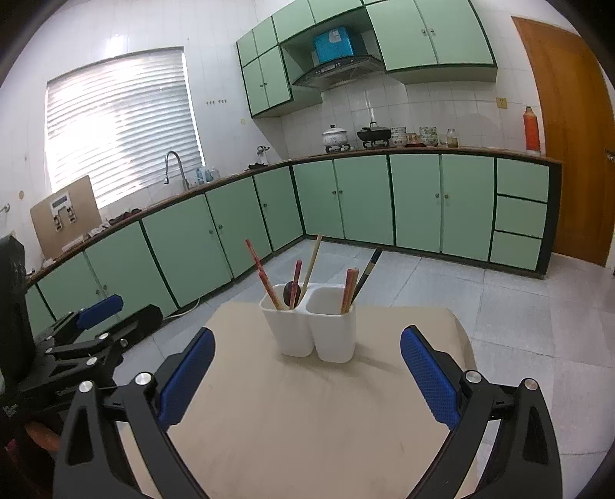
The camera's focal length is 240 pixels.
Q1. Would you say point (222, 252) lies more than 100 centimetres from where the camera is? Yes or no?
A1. Yes

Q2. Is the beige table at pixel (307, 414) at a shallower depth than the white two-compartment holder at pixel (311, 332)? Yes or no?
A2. Yes

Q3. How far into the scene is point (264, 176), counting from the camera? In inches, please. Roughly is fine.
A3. 73 inches

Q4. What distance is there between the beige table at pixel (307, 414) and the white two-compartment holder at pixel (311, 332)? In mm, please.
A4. 137 millimetres

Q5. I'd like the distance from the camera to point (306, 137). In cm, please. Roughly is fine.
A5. 242 centimetres

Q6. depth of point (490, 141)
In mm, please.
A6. 1246 millimetres

